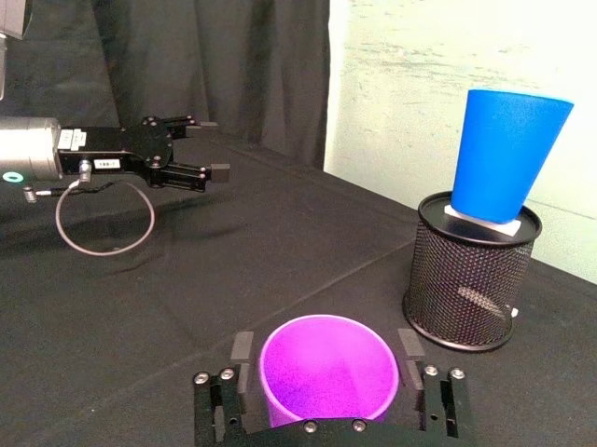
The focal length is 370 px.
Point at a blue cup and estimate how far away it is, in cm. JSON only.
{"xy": [504, 154], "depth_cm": 22.9}
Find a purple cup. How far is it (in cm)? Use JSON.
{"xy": [328, 368], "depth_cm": 17.1}
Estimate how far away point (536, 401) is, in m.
0.243
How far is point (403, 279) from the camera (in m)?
0.365
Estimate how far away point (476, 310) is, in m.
0.262
